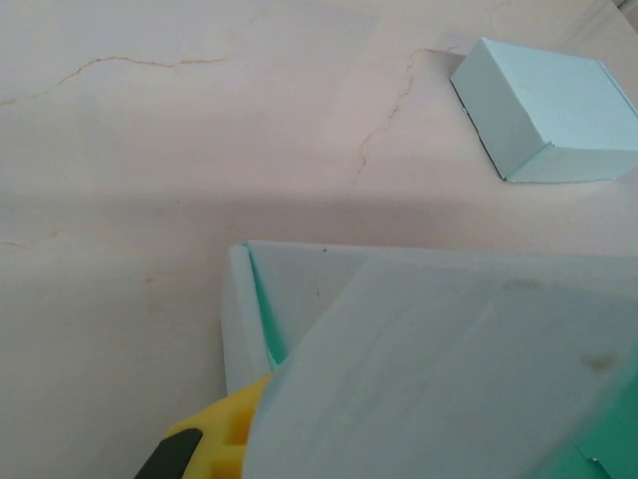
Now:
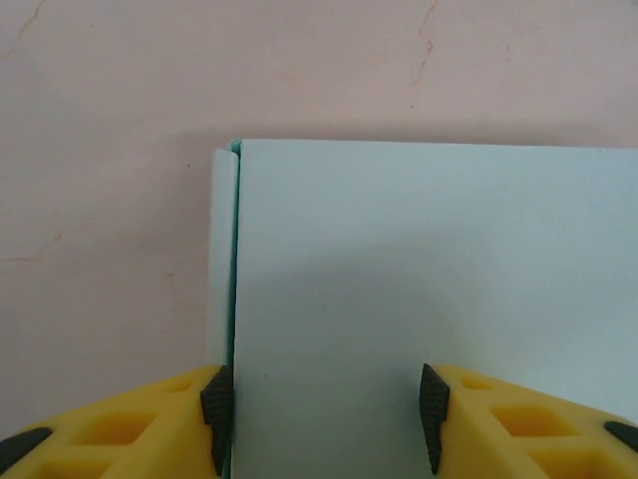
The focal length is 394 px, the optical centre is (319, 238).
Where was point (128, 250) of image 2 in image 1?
[112, 255]
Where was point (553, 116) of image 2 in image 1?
[442, 222]
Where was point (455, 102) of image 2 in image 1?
[378, 199]
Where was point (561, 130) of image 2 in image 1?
[447, 232]
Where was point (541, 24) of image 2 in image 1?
[435, 164]
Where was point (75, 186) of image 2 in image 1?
[77, 196]
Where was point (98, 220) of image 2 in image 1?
[91, 226]
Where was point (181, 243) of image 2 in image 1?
[161, 258]
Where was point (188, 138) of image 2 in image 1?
[181, 181]
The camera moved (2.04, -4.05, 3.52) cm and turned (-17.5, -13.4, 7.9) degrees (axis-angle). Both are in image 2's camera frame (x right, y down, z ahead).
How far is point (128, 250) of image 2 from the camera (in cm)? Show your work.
Same point in image 1: (112, 255)
Lens distortion: small
Without the rotation = (112, 255) rotated by (17.5, 13.4, -7.9) degrees = (211, 157)
Shift in y = 157 - 250 = -93 px
Pixels from centre = 157 - 238 = -81 px
Depth = (focal length * move down - pixels from centre * move ahead) / shift = (394 * (-4.05) - (-81) * 3.52) / (-93) = (-1595.7 - (-285.12)) / (-93) = -1310.58 / (-93) = 14.1 cm
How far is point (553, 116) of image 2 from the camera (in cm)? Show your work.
Same point in image 1: (442, 222)
Lens distortion: small
Without the rotation = (442, 222) rotated by (17.5, 13.4, -7.9) degrees = (554, 58)
Shift in y = 58 - 116 = -58 px
Pixels from centre = 58 - 238 = -180 px
Depth = (focal length * move down - pixels from centre * move ahead) / shift = (394 * (-4.05) - (-180) * 3.52) / (-58) = (-1595.7 - (-633.6)) / (-58) = -962.1 / (-58) = 16.6 cm
